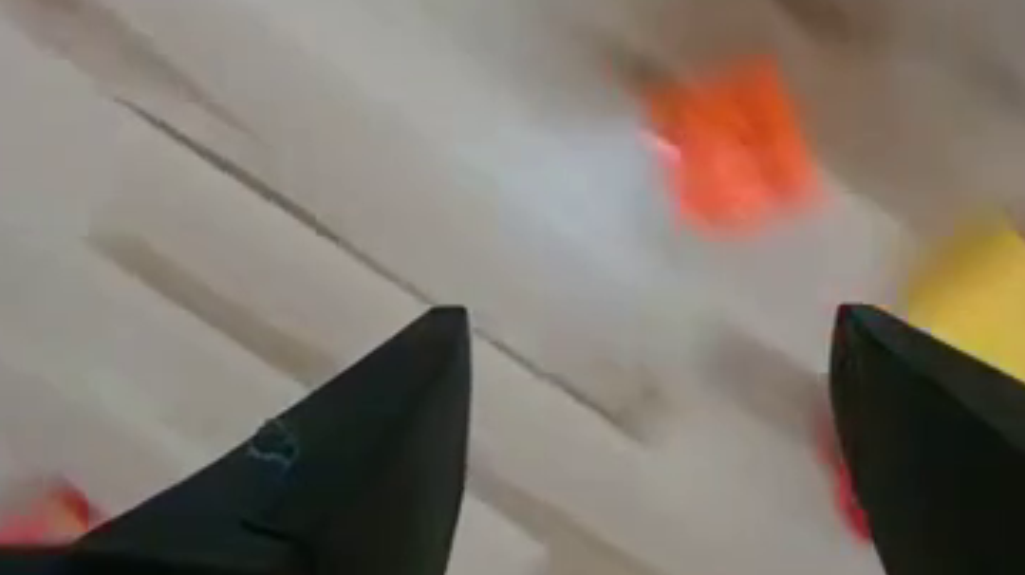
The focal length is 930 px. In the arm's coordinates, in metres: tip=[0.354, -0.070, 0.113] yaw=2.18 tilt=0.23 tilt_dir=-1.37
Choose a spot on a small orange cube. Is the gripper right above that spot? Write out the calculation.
Small orange cube: at (730, 143)
Spot straight below the gripper: (732, 158)
Gap right in the image ≈ 0.000 m
Gap up in the image ≈ 0.003 m
Image right, in the arm's axes = (cos(yaw), sin(yaw)) = (cos(2.18), sin(2.18)) = (-0.572, 0.820)
Image up, in the arm's axes = (-sin(yaw), cos(yaw)) = (-0.820, -0.572)
Move = gap right × image right + gap up × image up = 0.000 × (-0.572, 0.820) + 0.003 × (-0.820, -0.572) = (-0.002, -0.002) m
Goal = tip + move = (0.354, -0.070) + (-0.002, -0.002) = (0.352, -0.072) m
Distance to move = √((-0.002)² + (-0.002)²) = 0.003 m
Lined up (within 0.02 m)? 0.003 < 0.02, so yes
